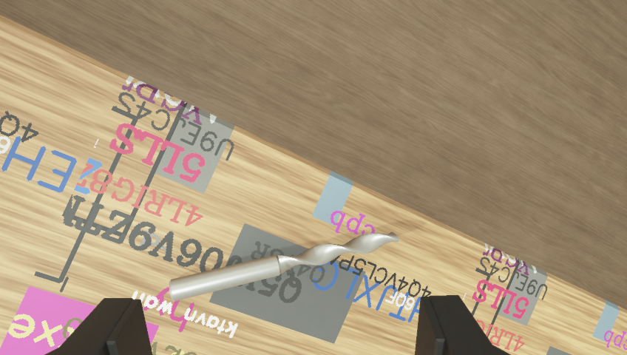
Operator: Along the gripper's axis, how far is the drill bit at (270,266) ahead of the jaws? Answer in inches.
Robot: Estimated 1.9 in.
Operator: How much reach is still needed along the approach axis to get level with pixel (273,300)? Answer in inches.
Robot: 2.0 in or so.
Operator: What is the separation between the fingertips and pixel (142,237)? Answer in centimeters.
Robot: About 7.3 cm.
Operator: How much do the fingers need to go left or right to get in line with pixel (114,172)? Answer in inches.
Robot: Something like 2.5 in left.
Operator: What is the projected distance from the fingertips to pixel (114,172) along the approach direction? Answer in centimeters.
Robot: That'd be 5.2 cm.
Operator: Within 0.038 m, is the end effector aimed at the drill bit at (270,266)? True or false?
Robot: true
